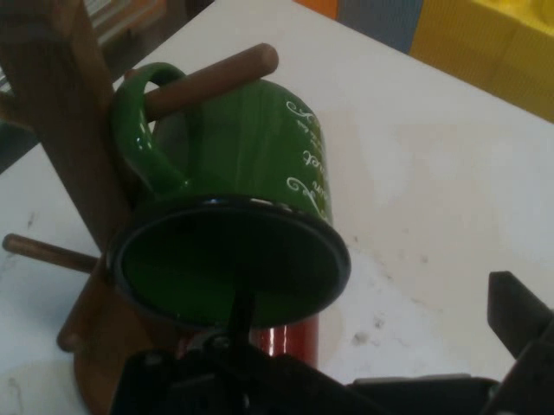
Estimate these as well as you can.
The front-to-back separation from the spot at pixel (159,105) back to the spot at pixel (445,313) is 9.5 inches.
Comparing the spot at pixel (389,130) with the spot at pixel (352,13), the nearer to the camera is the spot at pixel (389,130).
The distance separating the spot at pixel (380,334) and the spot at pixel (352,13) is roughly 34.6 inches.
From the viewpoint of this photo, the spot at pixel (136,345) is 15.9 inches away.
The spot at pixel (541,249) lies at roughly 19.0 inches from the camera.
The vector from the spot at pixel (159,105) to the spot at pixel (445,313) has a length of 12.9 inches.
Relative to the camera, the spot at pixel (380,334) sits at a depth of 16.6 inches.
